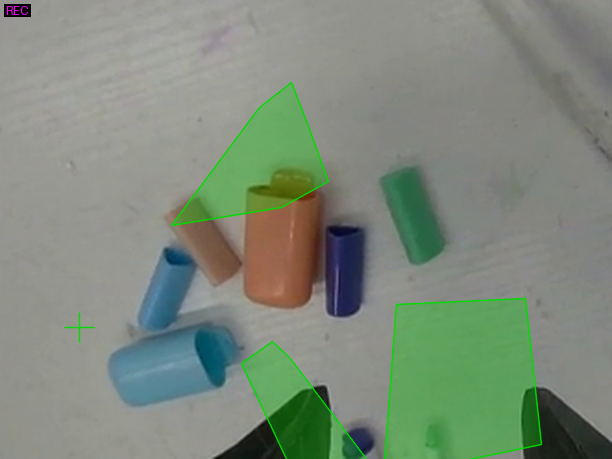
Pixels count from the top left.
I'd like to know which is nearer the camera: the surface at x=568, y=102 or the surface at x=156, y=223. surface at x=568, y=102
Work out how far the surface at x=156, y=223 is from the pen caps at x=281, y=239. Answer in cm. 5.7
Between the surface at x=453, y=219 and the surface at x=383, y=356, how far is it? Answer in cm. 5.9
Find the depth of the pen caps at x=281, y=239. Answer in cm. 24.2
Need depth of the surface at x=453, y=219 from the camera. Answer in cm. 23.9
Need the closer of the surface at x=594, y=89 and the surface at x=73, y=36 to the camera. surface at x=594, y=89
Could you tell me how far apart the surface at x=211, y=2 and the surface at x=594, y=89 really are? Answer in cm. 12.4
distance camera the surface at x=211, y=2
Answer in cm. 24.5
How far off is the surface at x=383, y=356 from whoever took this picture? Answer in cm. 26.3
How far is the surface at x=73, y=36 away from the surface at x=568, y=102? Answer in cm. 16.6
